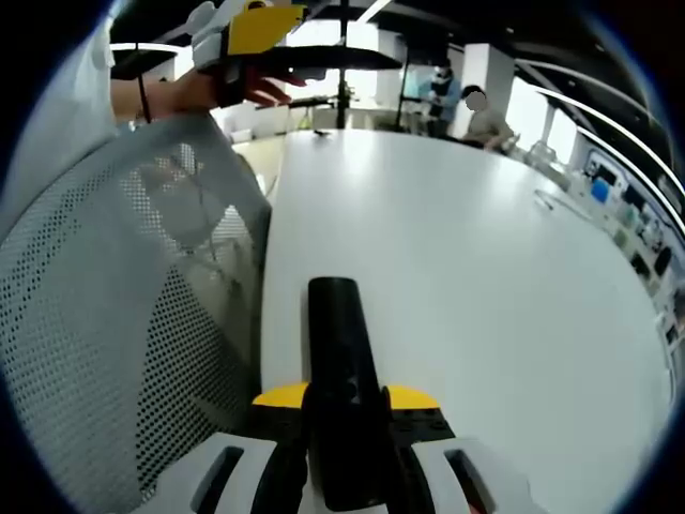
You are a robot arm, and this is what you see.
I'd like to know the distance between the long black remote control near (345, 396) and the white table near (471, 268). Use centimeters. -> 17.3 centimeters
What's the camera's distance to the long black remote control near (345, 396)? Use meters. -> 0.099 meters
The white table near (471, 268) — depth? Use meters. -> 0.198 meters
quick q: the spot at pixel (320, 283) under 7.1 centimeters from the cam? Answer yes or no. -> no
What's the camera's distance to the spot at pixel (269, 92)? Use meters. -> 0.165 meters
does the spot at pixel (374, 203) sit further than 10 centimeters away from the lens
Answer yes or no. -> yes
